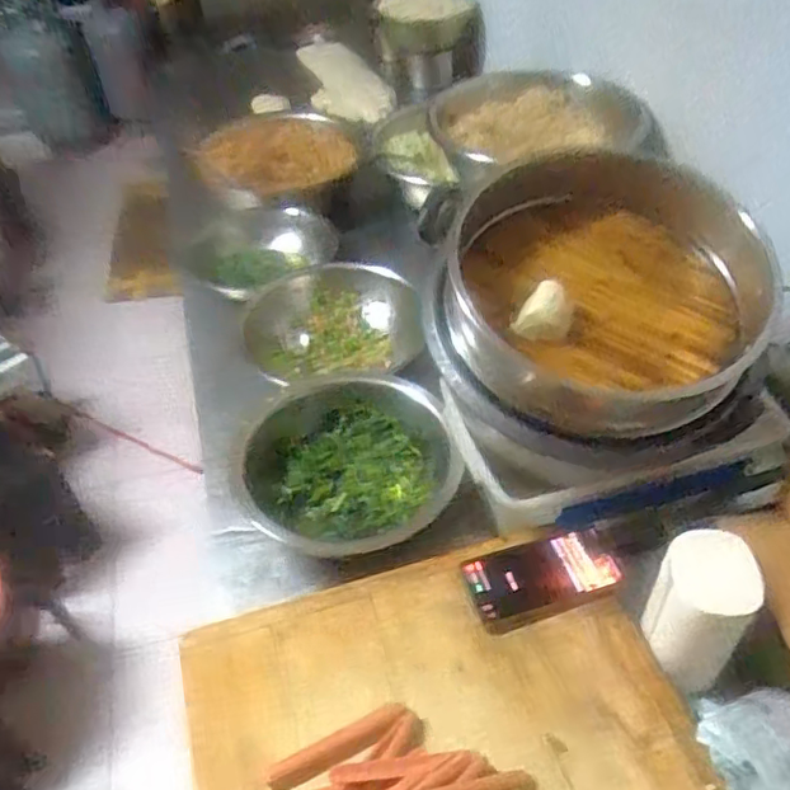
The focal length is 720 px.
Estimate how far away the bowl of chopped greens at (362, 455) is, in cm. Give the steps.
Opposite edges: (235, 465), (464, 465)
True span: about 28.3 cm
Apparent span = 464 - 235 = 229 px
Depth = focal length * true span / apparent span = 720 * 28.3 / 229 = 89.0 cm
